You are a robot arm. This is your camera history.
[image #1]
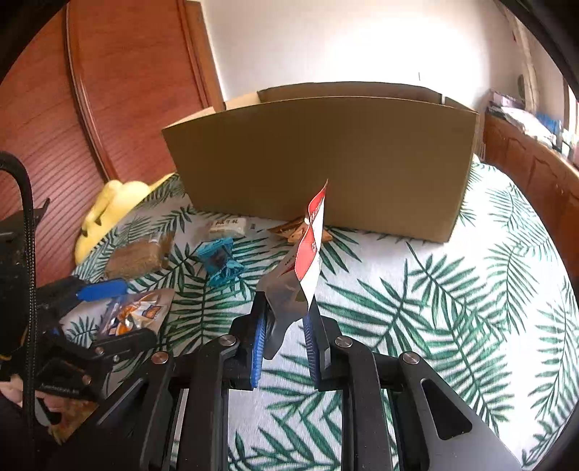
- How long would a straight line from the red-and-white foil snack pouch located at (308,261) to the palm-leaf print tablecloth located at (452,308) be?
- My estimate is 127 millimeters.
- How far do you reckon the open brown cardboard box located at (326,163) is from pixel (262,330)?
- About 133 millimeters, straight-line.
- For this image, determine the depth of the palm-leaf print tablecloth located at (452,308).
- Approximately 123 millimeters.
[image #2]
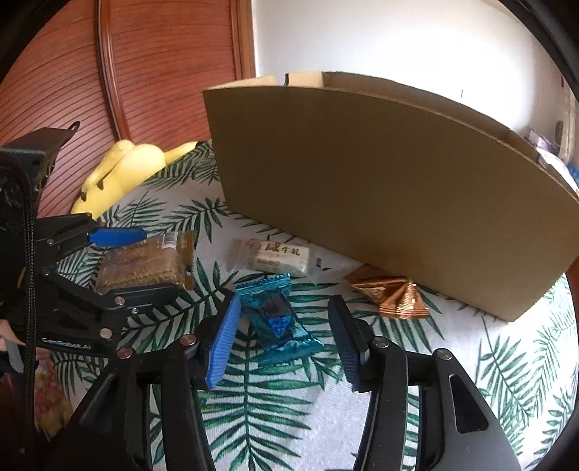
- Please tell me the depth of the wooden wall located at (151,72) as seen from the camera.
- The wooden wall located at (151,72) sits about 530 millimeters away.
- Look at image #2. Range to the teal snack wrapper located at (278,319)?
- Depth: 121 millimeters.
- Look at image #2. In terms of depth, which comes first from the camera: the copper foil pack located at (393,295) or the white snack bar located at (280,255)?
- The copper foil pack is closer to the camera.
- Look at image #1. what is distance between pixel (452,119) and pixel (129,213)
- approx 467 millimeters
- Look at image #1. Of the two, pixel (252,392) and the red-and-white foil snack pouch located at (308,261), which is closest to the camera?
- The red-and-white foil snack pouch located at (308,261) is in front.
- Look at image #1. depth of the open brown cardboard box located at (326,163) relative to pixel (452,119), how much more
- That's about 68 millimeters.
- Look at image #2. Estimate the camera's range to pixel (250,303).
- Approximately 132 millimeters.
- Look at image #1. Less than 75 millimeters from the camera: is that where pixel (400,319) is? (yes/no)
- No
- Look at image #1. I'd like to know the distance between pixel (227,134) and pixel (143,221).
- Around 223 millimeters, point to point.
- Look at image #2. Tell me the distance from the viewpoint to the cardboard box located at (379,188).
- The camera is 117 millimeters from the cardboard box located at (379,188).
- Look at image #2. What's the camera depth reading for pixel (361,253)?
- 161 millimeters.
